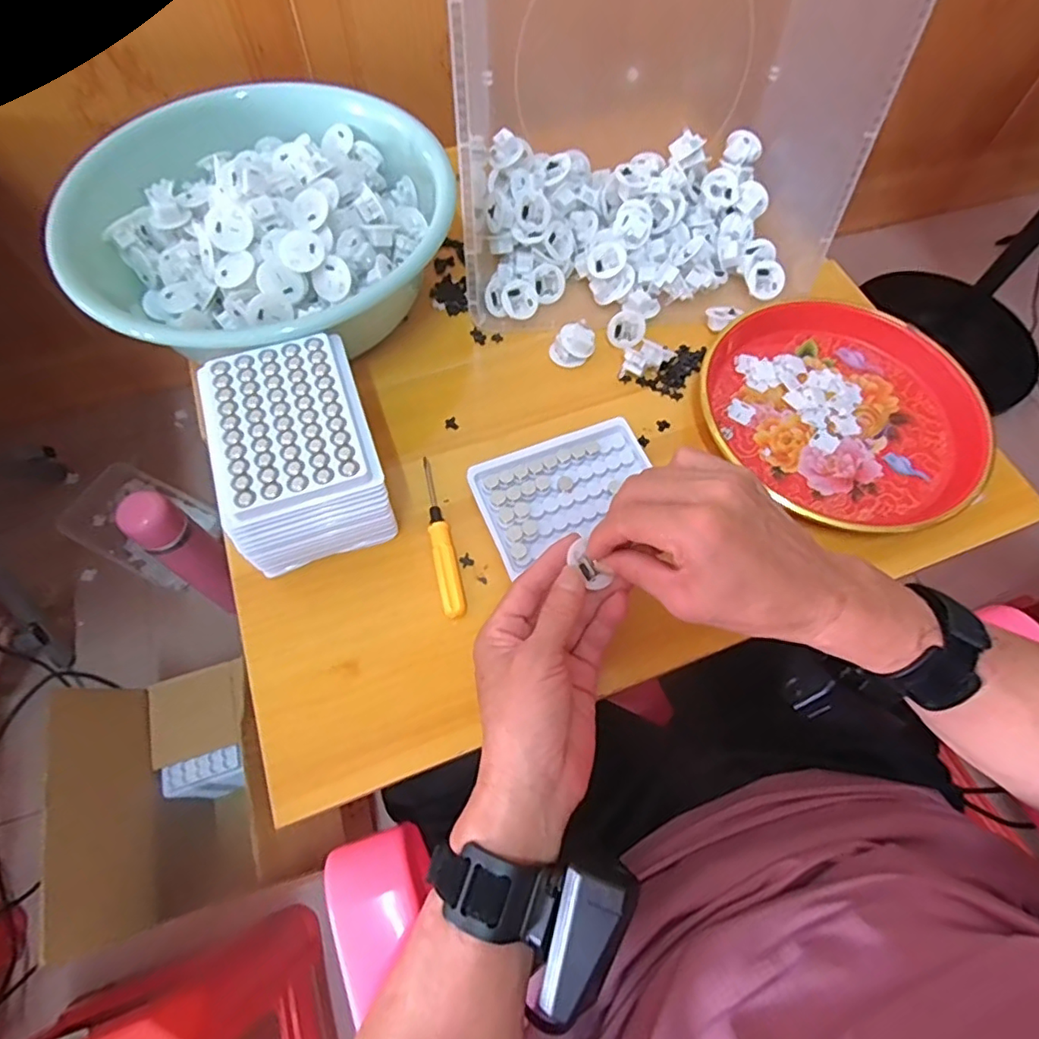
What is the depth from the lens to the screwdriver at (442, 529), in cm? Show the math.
Edge pixels: (426, 458), (457, 619)
Actual span across the view ≈ 12.0 cm
Span in pixels = √((457 - 426)² + (619 - 458)²) = 164 px
Focal length ≈ 580 px
Depth = focal length × actual span / span in pixels = 580 × 12.0 / 164 = 42.4 cm
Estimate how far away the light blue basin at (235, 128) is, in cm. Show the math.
Edge pixels: (45, 219), (454, 219)
Actual span across the view ≈ 34.6 cm
Span in pixels = 454 - 45 = 409 px
Depth = focal length × actual span / span in pixels = 580 × 34.6 / 409 = 49.1 cm
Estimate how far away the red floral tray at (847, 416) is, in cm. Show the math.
Edge pixels: (704, 416), (991, 416)
Actual span across the view ≈ 23.7 cm
Span in pixels = 991 - 704 = 287 px
Depth = focal length × actual span / span in pixels = 580 × 23.7 / 287 = 47.9 cm
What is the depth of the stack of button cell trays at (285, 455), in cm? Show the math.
Edge pixels: (255, 349), (321, 559)
Actual span across the view ≈ 15.4 cm
Span in pixels = √((321 - 255)² + (559 - 349)²) = 220 px
Depth = focal length × actual span / span in pixels = 580 × 15.4 / 220 = 40.6 cm
